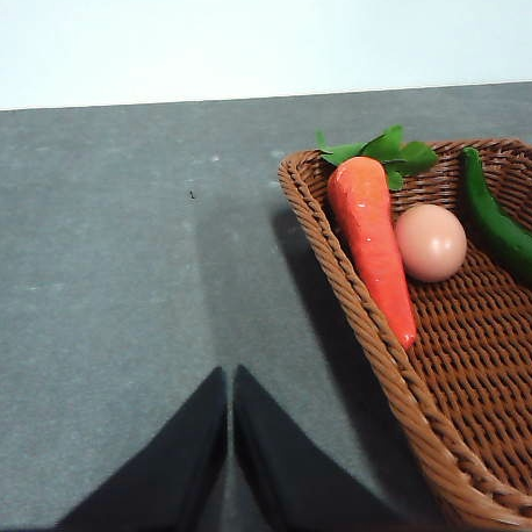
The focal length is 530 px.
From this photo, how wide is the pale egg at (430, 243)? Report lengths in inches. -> Maybe 1.7 in.
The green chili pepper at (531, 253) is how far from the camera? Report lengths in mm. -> Roughly 320 mm from the viewpoint.
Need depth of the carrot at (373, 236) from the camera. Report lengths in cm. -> Depth: 31.8 cm.
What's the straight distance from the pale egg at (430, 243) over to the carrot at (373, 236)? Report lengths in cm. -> That's roughly 3.4 cm.
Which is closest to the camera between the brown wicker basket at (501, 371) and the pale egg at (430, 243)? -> That's the brown wicker basket.
